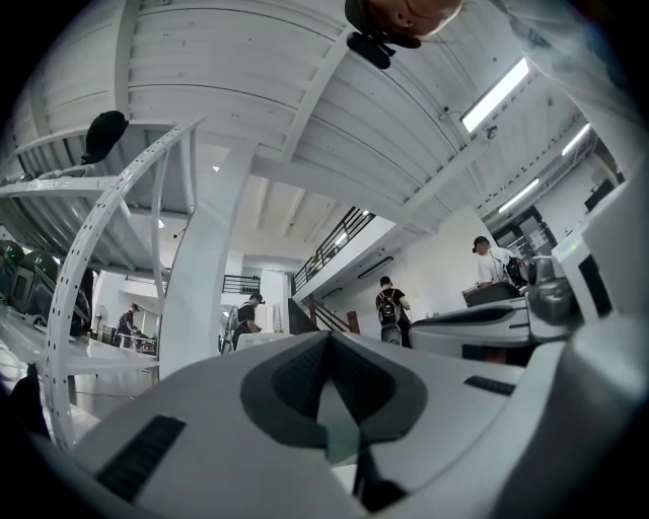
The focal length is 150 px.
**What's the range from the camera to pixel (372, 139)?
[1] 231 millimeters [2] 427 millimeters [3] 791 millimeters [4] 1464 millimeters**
4

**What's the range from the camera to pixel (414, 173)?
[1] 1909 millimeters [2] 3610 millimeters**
1

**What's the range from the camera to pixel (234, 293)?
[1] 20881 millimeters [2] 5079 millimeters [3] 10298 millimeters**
2

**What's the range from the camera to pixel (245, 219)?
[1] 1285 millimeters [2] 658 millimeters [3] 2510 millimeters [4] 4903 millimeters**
4

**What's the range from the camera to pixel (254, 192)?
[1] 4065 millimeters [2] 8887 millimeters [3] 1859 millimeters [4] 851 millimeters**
1

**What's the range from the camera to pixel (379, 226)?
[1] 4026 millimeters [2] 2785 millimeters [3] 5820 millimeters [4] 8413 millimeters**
2

